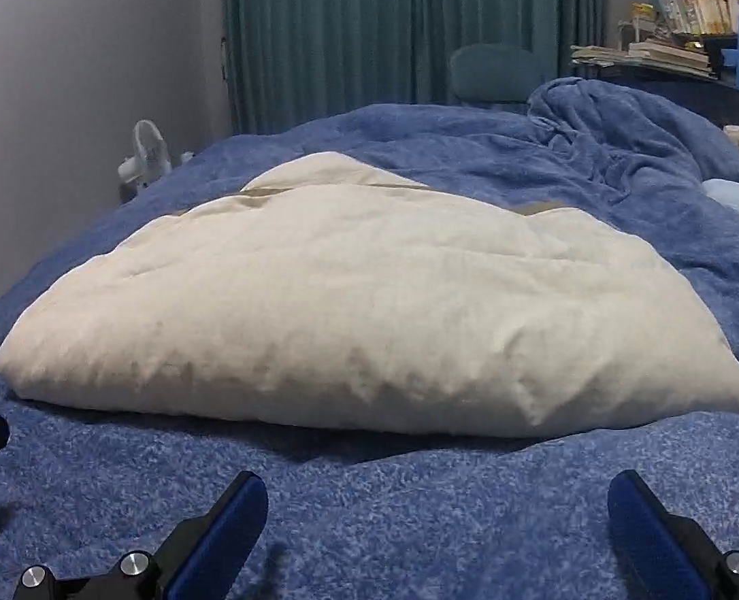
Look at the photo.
Operator: Quick one: depth of the garment at (357, 316)? Tell me briefly.
Robot: It's 20.7cm away.
Operator: which of the spot at (169, 371) and the spot at (286, 44) does the camera see from farther away
Tell me briefly.
Robot: My answer is the spot at (286, 44).
Operator: What's the depth of the spot at (561, 568) in this frame? Tell me briefly.
Robot: It's 9.0cm away.
Operator: camera to the spot at (685, 307) distance pls
Tell me briefly.
Robot: Depth: 19.7cm.
Operator: Which one is more distant from the lens: the spot at (210, 370) or the spot at (384, 135)? Tell me briefly.
Robot: The farther one is the spot at (384, 135).
Operator: Estimate the camera's range to the spot at (363, 384). Tell me briefly.
Robot: It's about 19.5cm away.
Operator: Can you estimate how far the garment at (357, 316) is from the spot at (210, 370)? Tell me briefly.
Robot: About 8.2cm, straight-line.
Operator: Q: distance between the spot at (286, 44) and the spot at (363, 384)? Tell me briefly.
Robot: They're about 269.1cm apart.
